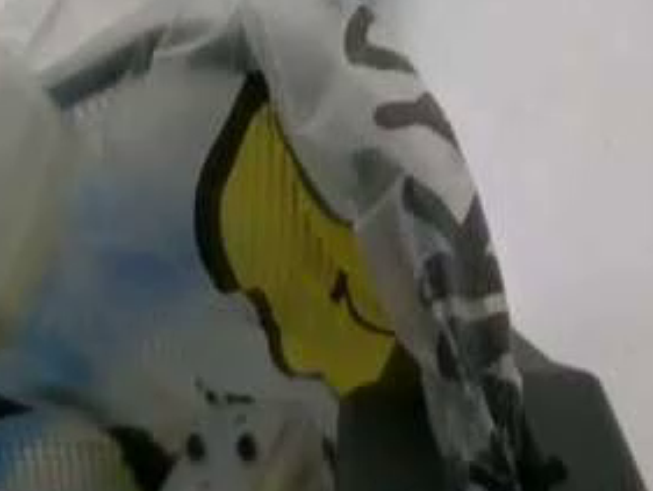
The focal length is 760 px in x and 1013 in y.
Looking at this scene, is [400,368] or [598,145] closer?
[400,368]

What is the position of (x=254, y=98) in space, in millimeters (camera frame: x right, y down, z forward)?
(-11, -17, 122)

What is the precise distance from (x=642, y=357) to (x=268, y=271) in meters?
0.324

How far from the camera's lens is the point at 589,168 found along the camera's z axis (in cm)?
40.4

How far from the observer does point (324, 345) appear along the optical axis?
0.422ft

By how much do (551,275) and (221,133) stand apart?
31.6cm

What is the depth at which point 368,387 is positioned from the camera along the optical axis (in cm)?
12.1

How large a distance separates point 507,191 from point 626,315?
82 mm

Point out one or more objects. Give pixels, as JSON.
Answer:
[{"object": "bag", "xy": [451, 326]}]

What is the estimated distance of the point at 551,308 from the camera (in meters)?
0.408

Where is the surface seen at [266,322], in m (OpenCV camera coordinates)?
(-0.011, 0.011, 0.135)

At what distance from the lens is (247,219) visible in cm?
12.9

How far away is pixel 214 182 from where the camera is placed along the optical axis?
0.425ft

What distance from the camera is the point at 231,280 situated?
0.440 feet

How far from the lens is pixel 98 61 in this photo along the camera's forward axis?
0.136 metres

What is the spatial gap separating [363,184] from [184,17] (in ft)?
0.131

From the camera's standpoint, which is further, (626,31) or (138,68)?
(626,31)
